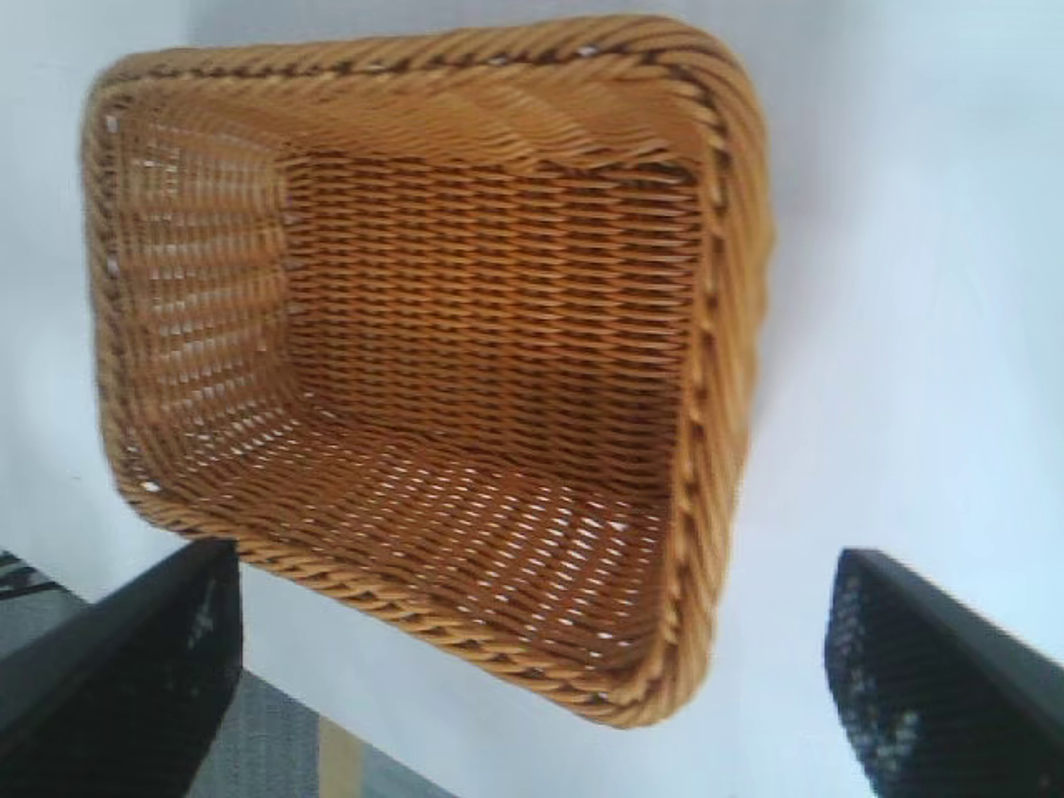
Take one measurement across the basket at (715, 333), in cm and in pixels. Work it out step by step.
True size ≈ 18.7 cm
Opposite edges: (416, 35), (456, 653)
Apparent size = √((456 - 416)² + (653 - 35)²) = 619 px
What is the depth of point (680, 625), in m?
0.22
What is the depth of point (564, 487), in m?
0.33
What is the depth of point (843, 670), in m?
0.12
